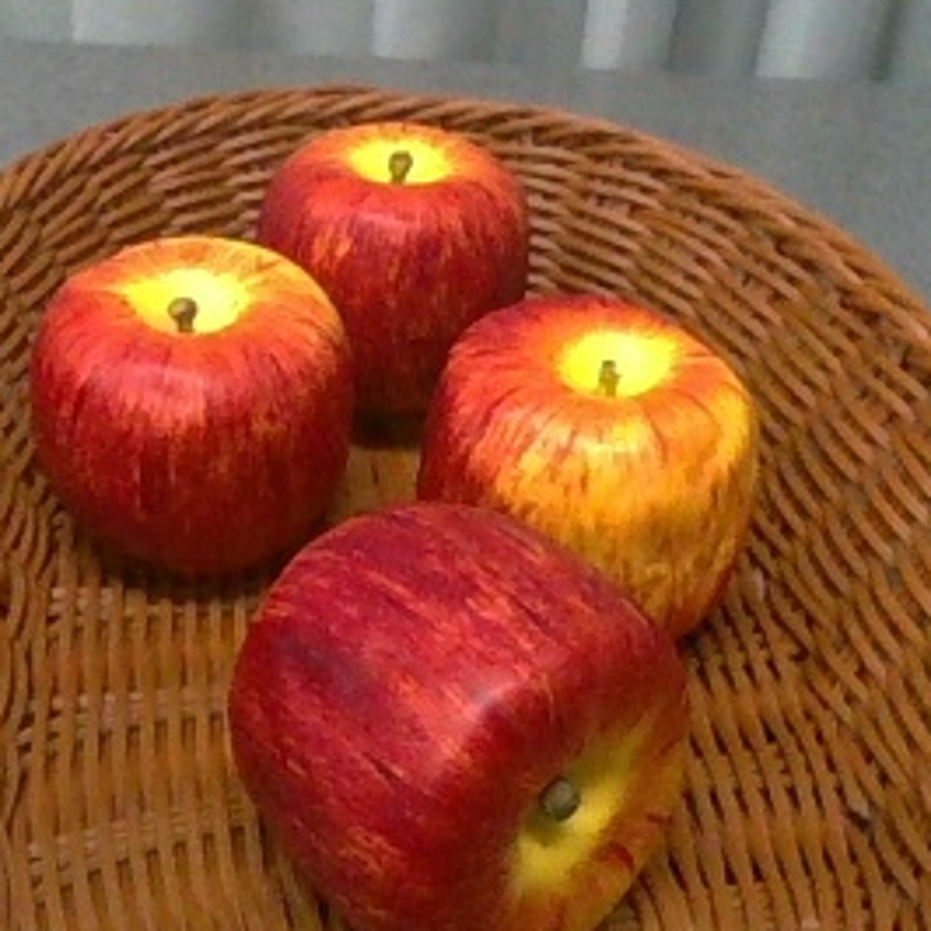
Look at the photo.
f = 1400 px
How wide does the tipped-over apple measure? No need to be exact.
Best guess: 75 mm.
